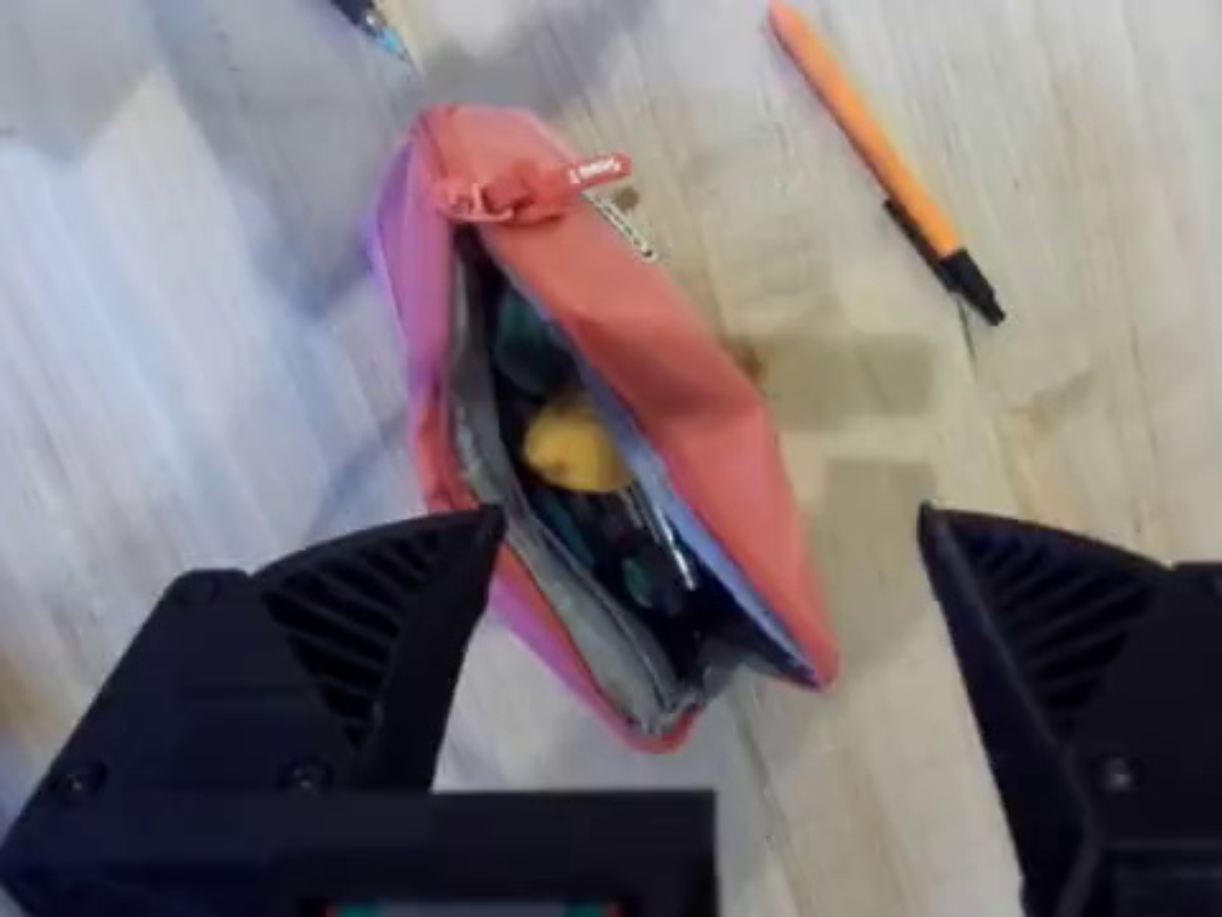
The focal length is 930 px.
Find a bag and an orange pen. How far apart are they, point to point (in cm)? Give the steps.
Bag: pixel (655, 594), depth ≈ 34.0 cm
Orange pen: pixel (910, 205), depth ≈ 35.0 cm
Gap in the image plane ≈ 17.3 cm
Depth gap = 35.0 − 34.0 = 1.0 cm
Total distance = √(gap in the image plane² + depth gap²) = √(17.3² + 1.0²) = 17.3 cm
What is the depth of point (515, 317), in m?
0.313
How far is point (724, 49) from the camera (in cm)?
34.2
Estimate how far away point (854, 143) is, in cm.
35.1
